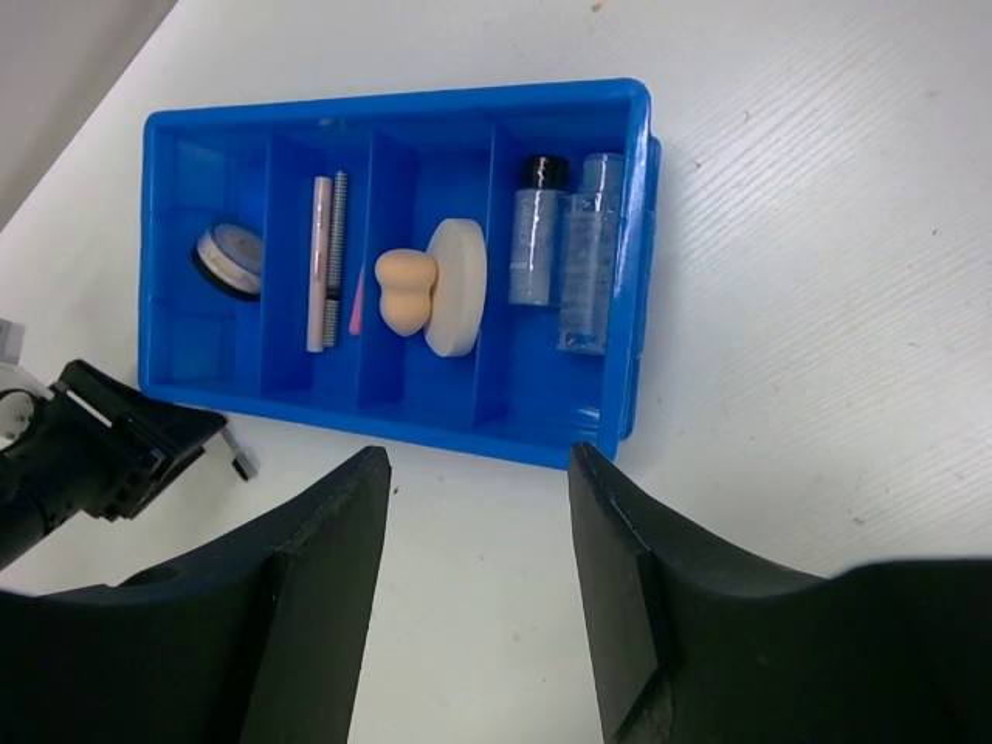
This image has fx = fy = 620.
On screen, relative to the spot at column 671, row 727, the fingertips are higher.
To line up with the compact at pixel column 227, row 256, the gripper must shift left.
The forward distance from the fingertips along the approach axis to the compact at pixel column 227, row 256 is 26.3 cm.
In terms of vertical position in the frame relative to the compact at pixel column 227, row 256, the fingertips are further down.
